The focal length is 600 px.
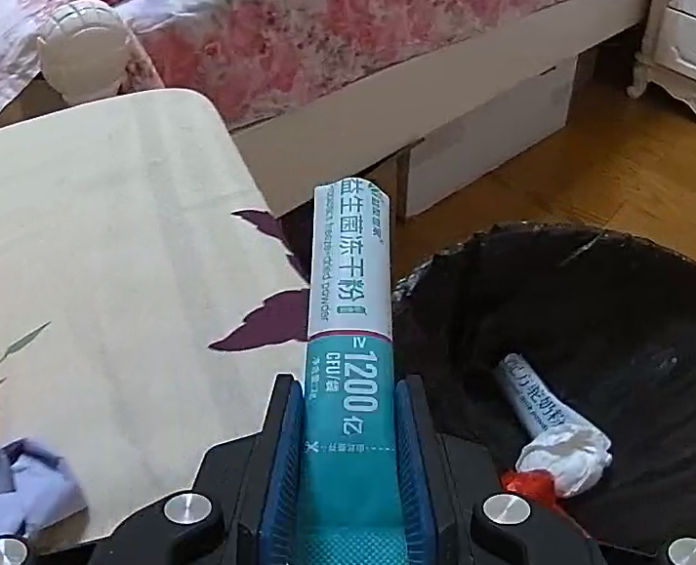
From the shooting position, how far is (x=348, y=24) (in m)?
0.770

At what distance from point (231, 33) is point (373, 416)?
632mm

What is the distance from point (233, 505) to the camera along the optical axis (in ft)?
0.276

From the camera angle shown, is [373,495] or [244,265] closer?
[373,495]

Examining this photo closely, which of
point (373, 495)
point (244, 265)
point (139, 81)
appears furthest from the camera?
point (139, 81)

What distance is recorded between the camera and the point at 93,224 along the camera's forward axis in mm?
267

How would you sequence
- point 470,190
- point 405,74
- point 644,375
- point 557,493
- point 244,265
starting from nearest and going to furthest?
point 244,265, point 557,493, point 644,375, point 405,74, point 470,190

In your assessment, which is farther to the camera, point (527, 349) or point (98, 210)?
point (527, 349)

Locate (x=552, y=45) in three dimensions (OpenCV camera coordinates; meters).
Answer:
(0.459, -0.527, 1.224)

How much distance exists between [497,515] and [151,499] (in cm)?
13.0

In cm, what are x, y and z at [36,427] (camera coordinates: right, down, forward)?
(-10.9, 5.2, 18.7)

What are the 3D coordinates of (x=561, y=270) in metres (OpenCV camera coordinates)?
(0.138, -0.007, 0.374)

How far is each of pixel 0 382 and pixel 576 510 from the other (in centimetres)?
31.7

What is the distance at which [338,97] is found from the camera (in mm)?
838

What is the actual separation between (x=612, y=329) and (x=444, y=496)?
0.340 metres

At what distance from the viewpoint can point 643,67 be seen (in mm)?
1622

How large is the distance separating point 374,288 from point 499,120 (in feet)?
4.108

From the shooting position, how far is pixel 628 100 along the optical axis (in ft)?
5.544

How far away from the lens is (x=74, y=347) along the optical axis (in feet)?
0.703

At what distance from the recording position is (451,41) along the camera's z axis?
959 mm

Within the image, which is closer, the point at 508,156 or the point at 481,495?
the point at 481,495

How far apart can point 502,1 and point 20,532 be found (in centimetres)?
109.6

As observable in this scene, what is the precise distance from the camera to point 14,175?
29.9 centimetres
